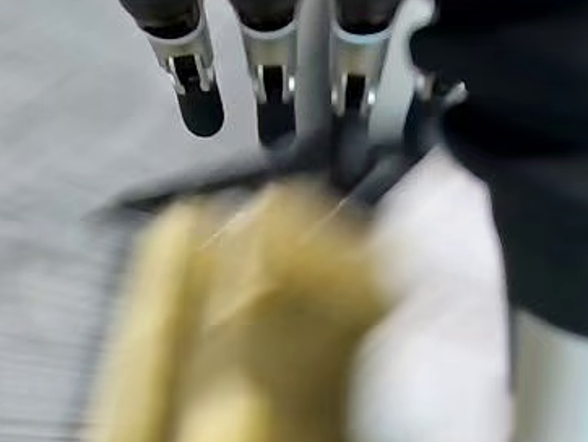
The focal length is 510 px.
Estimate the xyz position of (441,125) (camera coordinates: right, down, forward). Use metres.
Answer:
(0.017, -0.011, 0.058)

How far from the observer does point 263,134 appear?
0.187m

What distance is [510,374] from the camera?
0.071 metres

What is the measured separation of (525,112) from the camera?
4.6cm

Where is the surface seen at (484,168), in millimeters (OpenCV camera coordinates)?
(20, -6, 52)

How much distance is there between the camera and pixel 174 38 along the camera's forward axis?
13.8 centimetres

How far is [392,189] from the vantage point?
28.3 centimetres

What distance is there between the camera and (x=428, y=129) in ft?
0.420

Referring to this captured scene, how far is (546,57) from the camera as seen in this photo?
4.3 cm

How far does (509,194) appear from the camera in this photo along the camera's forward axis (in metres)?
0.051

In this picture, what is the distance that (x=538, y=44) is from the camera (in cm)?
4.3

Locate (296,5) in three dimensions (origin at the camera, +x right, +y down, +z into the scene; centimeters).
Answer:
(0.1, -5.3, 12.6)
